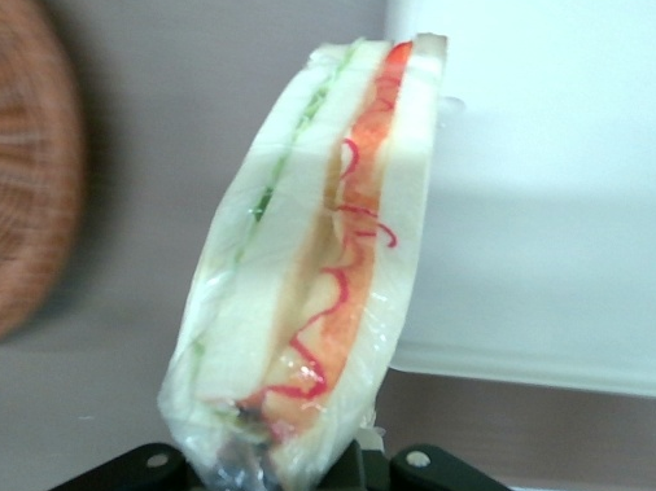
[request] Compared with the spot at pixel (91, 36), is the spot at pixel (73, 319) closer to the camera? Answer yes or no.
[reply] No.
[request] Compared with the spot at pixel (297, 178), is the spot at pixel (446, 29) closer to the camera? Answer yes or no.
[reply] No.
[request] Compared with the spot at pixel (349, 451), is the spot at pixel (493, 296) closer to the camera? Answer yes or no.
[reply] No.
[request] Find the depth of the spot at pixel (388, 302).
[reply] The spot at pixel (388, 302) sits about 113 millimeters away.
